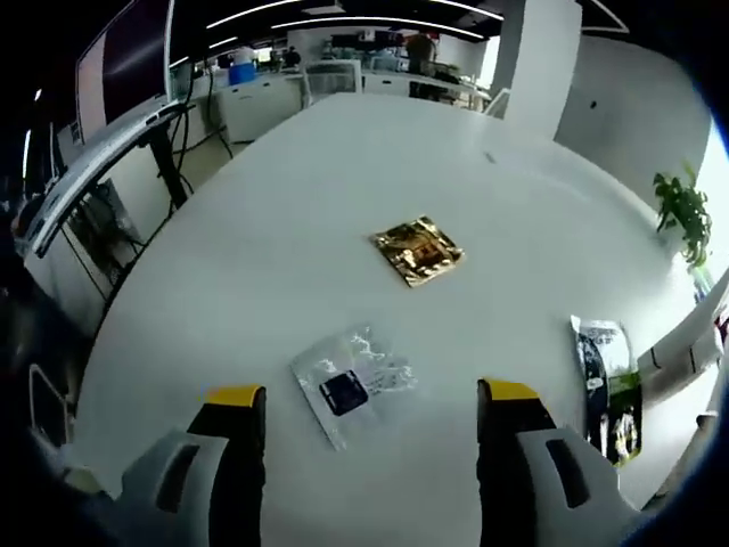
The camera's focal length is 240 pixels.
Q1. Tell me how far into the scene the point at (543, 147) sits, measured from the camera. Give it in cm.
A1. 56.4 cm.

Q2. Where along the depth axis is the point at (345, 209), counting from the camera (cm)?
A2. 23.9 cm.

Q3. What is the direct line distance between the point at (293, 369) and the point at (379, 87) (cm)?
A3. 233.9 cm.

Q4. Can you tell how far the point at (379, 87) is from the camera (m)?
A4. 1.701 m.

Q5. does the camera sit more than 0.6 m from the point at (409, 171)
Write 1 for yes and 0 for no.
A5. 0

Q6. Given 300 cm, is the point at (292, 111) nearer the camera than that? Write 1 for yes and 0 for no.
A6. 1

